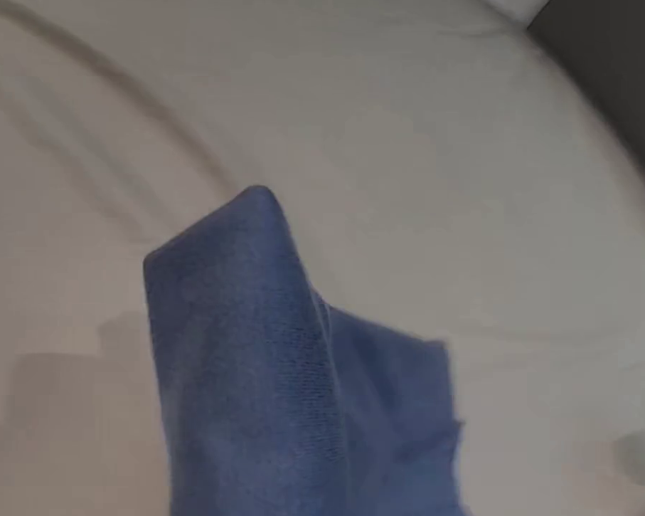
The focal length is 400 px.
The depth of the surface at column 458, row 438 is 0.244 m.
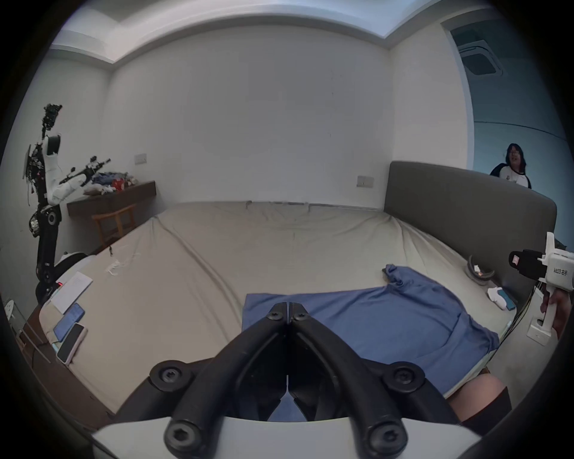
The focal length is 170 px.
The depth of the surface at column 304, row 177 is 1.389 m.
